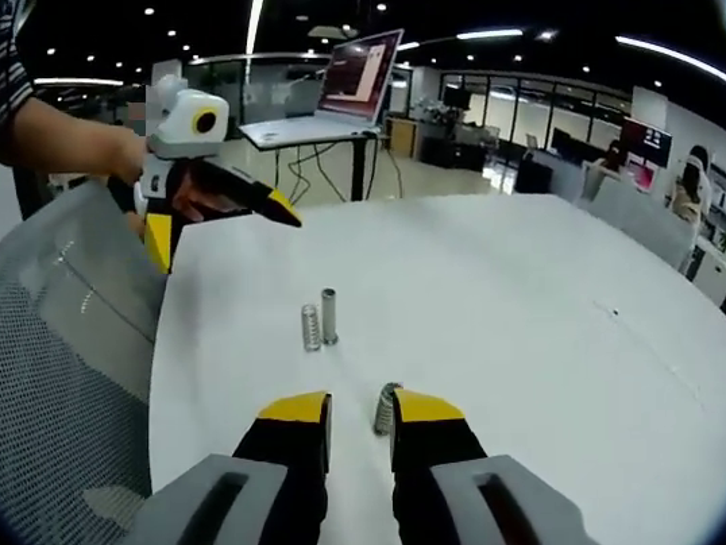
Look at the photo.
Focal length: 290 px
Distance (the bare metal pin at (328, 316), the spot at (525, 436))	20.5 cm
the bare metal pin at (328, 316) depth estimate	24.8 cm
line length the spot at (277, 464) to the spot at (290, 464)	0.4 cm
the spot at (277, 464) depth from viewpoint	6.0 cm
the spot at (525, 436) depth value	18.1 cm
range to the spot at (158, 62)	297.9 cm
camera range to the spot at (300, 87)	424.1 cm
